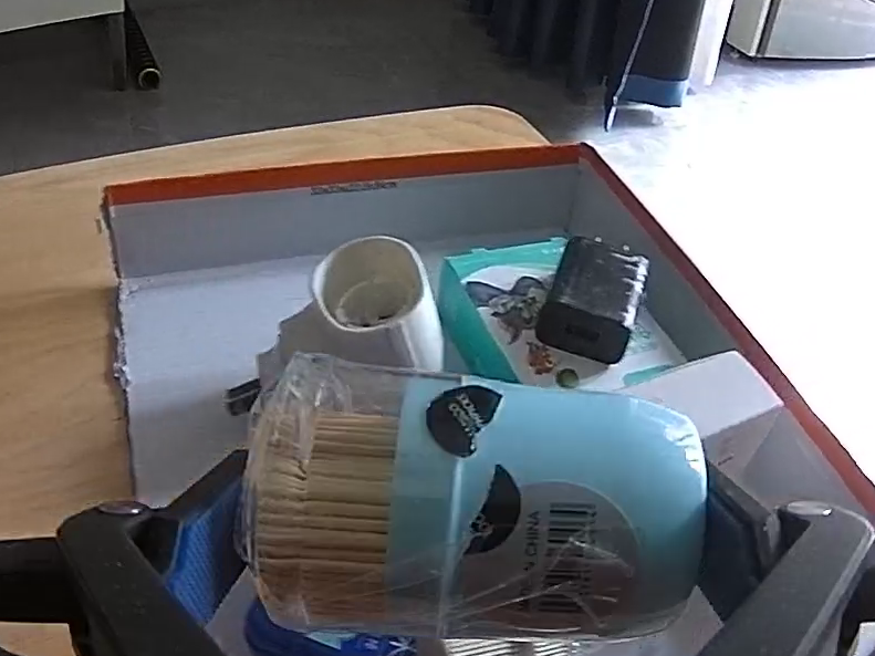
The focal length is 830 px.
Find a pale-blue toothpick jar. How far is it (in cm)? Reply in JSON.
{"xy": [478, 508], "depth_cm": 10.8}
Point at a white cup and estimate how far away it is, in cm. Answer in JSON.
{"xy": [374, 297], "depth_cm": 28.2}
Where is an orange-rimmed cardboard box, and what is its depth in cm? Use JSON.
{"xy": [680, 301], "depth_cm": 32.3}
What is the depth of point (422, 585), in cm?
10.7
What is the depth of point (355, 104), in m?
1.281
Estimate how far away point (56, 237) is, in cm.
35.9
